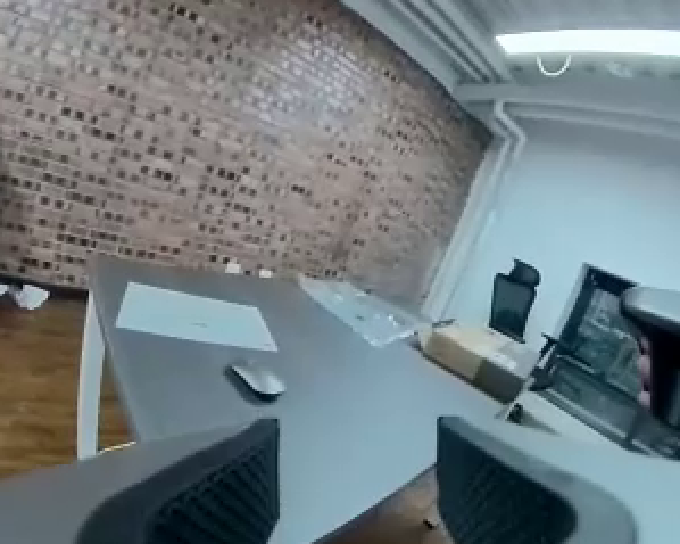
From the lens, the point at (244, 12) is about 1.72 m away.
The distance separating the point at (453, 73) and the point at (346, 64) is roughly 1.16 m.
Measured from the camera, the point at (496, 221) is 3.06 m away.
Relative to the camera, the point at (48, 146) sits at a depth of 1.45 m.
